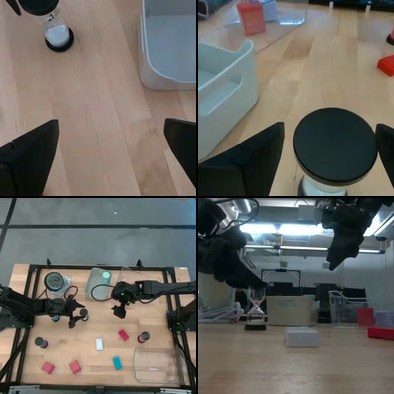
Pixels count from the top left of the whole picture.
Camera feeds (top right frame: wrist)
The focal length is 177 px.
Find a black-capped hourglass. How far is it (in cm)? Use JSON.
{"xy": [334, 144], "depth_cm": 9.4}
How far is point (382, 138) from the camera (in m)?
0.095
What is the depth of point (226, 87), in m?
0.260
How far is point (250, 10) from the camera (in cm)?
35.0
